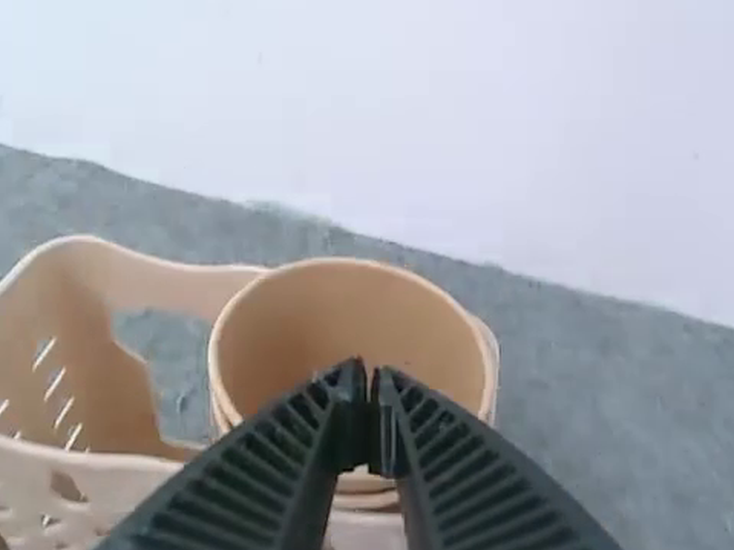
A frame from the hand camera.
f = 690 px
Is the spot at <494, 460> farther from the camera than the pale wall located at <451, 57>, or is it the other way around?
The pale wall located at <451, 57> is deeper.

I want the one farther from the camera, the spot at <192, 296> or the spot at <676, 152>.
The spot at <676, 152> is further away.

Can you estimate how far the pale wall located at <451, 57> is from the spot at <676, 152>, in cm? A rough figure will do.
About 16 cm.

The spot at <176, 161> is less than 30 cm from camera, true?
No.

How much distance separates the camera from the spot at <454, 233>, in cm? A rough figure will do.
50 cm.

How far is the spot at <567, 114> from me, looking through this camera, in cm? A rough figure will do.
Roughly 43 cm.

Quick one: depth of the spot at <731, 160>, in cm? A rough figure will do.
That's 42 cm.

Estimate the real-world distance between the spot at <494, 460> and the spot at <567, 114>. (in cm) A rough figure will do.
About 37 cm, straight-line.

